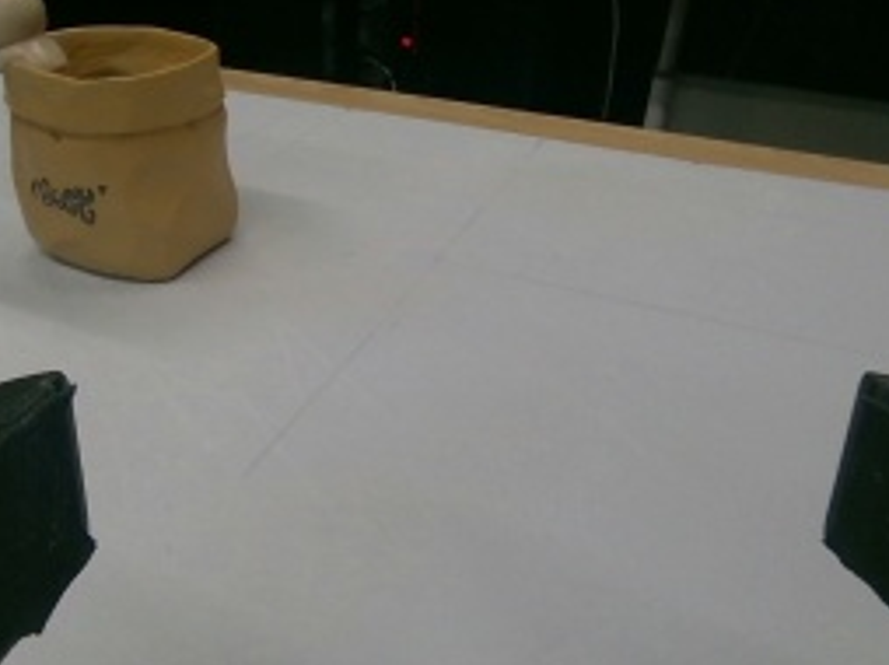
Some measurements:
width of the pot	0.080 m
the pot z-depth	0.259 m
